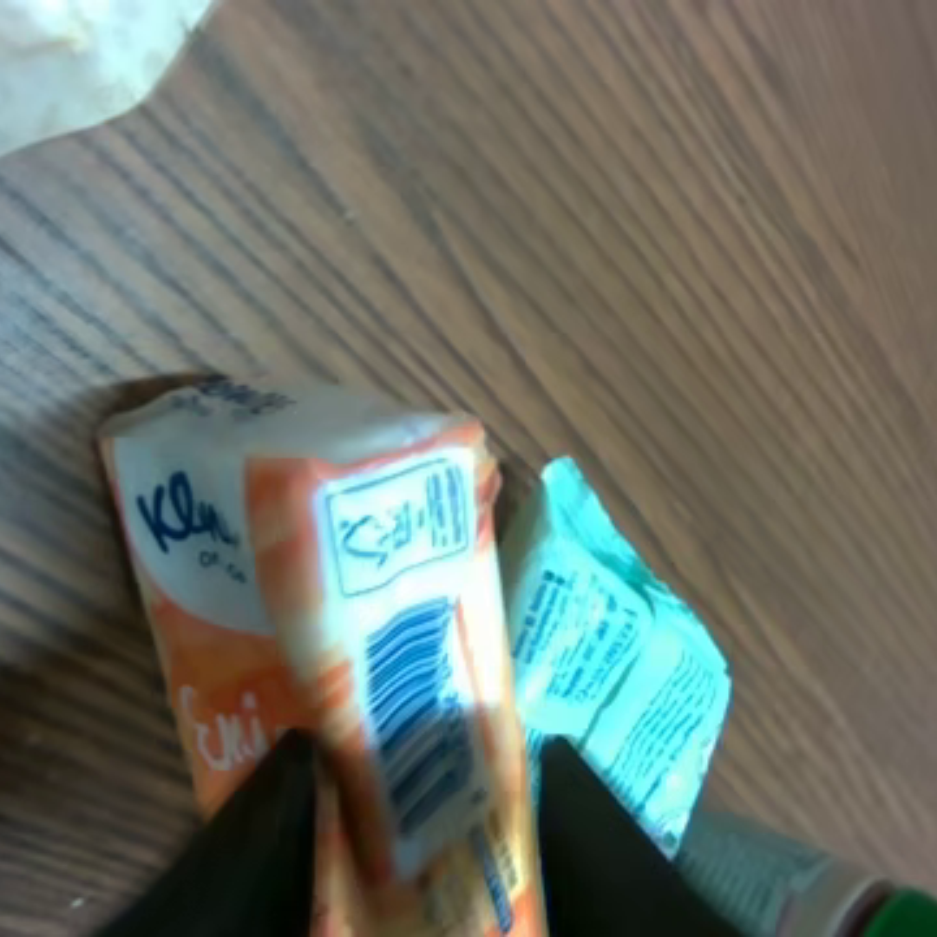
* **the black-striped barcode at [422, 701] height off gripper centerline, wrist view:** Up: 13 millimeters.
* **Euclidean distance to the teal foil pouch at [612, 654] from fingertips:** 71 millimeters.
* **the orange-and-white plastic packet at [368, 599] lateral displacement:** Left: 6 millimeters.
* **Tool tip up/down in camera frame to the orange-and-white plastic packet at [368, 599]:** Up.
* **the black-striped barcode at [422, 701] lateral offset:** Left: 1 millimeter.
